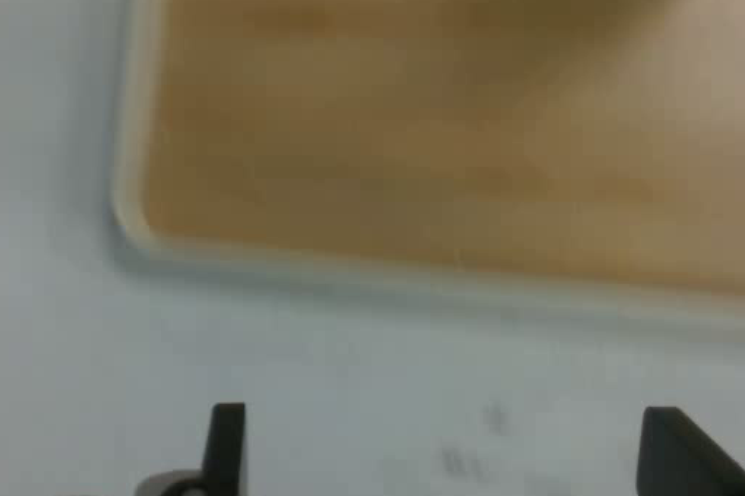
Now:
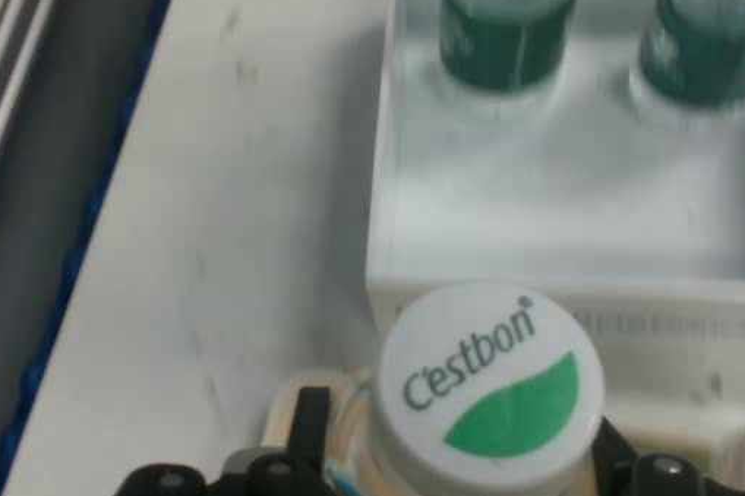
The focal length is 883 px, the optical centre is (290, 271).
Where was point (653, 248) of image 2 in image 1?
out of view
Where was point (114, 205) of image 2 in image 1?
out of view
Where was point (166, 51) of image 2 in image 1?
out of view
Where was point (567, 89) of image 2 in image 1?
out of view
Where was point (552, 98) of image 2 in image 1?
out of view
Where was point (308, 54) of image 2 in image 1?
out of view
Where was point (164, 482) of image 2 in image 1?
on the gripper
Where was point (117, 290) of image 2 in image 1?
out of view
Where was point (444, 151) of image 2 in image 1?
out of view
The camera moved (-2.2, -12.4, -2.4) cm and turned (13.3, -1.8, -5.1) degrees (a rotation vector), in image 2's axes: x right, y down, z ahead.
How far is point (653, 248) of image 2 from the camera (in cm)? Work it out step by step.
Same point in image 1: out of view, so can't triangulate
Depth ~ 42.0 cm
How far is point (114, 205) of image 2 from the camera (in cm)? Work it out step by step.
Same point in image 1: out of view, so can't triangulate
Depth ~ 48.2 cm
